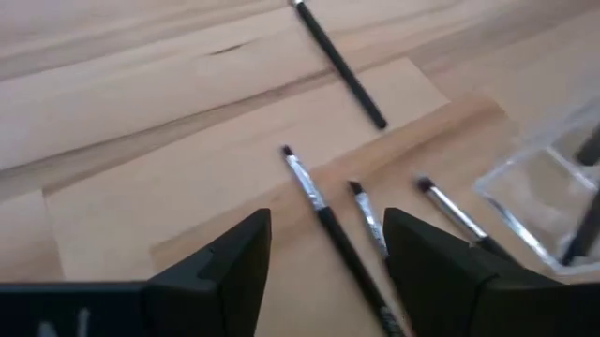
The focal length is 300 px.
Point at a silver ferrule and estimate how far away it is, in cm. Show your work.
Location: (315, 197)
Edge pixels: (290, 155), (322, 208)
Apparent span = √((322 - 290)² + (208 - 155)²) = 62 px
Actual span ≈ 3.0 cm
Distance from the camera = focal length × actual span / apparent span = 300 × 3.0 / 62 = 14.5 cm
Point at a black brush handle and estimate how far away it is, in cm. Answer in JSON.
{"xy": [363, 98], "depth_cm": 17.1}
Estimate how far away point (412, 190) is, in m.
0.150
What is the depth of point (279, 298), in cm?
12.0
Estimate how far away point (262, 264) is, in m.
0.091
